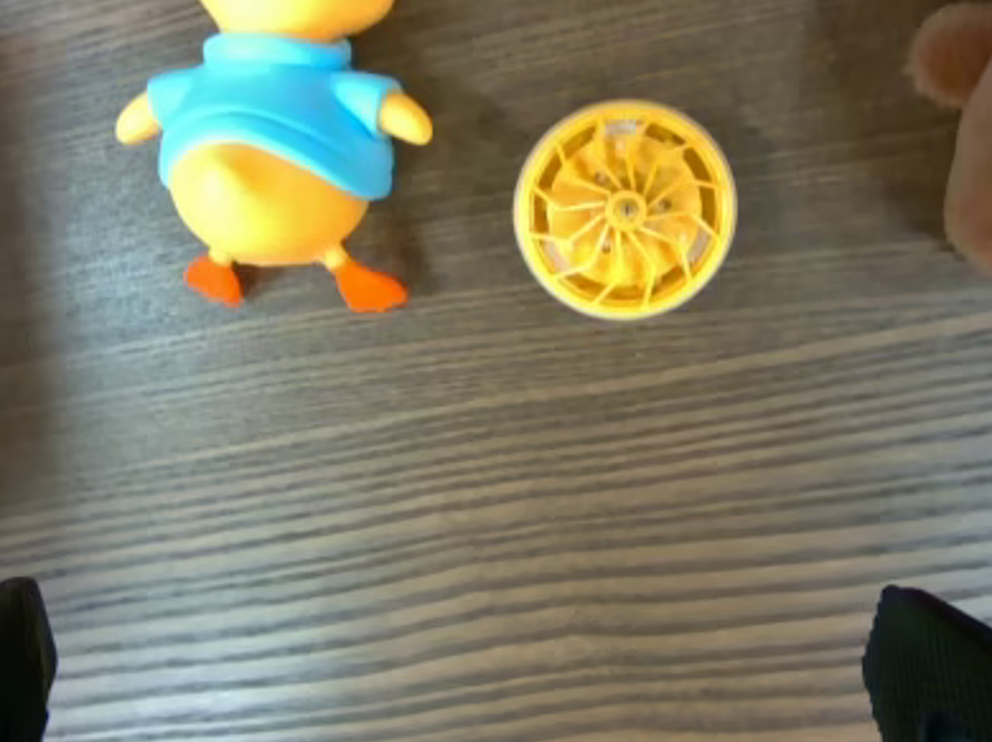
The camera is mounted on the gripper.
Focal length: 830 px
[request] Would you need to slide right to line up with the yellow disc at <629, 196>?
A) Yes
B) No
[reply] A
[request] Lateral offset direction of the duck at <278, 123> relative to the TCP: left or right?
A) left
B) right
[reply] A
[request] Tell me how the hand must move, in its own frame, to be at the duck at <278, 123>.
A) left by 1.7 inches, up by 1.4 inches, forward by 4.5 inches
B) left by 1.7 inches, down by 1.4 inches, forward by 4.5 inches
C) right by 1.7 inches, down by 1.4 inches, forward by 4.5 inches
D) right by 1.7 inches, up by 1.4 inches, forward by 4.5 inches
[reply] A
